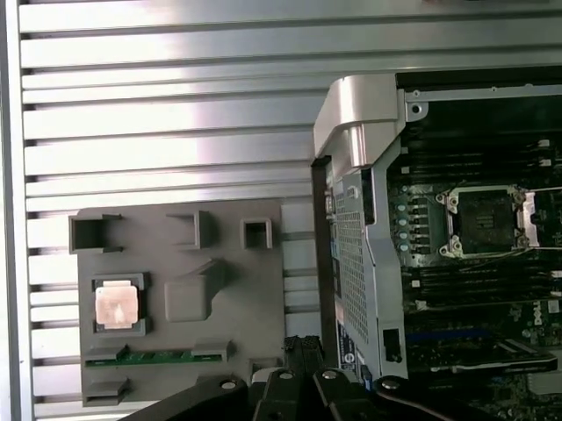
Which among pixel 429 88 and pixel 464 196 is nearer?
pixel 429 88

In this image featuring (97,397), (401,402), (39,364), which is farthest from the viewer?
(39,364)

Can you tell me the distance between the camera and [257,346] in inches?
14.61

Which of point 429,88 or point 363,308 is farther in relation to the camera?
point 363,308

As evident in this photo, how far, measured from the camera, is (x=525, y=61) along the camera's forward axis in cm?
39.3

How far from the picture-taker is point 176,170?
0.382 meters

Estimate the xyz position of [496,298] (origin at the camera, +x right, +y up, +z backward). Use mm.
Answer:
(228, -89, -362)

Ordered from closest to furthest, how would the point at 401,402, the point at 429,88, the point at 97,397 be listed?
the point at 401,402 → the point at 429,88 → the point at 97,397

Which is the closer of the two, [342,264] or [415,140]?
[342,264]

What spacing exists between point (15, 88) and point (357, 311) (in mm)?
427

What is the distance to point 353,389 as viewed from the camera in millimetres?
105

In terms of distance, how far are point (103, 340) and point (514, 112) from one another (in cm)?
44.1

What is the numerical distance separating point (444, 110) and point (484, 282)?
0.700ft

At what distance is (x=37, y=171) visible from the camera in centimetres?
37.9

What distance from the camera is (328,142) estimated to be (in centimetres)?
26.9

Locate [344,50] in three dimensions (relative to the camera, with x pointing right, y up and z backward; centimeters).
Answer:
(7.3, 18.4, -38.9)

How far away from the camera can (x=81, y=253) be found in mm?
334

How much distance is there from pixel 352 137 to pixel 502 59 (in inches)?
11.67

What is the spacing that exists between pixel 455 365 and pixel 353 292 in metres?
0.117

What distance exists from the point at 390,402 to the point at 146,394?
343mm

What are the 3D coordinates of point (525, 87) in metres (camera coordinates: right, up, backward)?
(0.156, 0.080, -0.218)

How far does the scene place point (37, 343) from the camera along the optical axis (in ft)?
1.222

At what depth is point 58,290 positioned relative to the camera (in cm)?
37.6
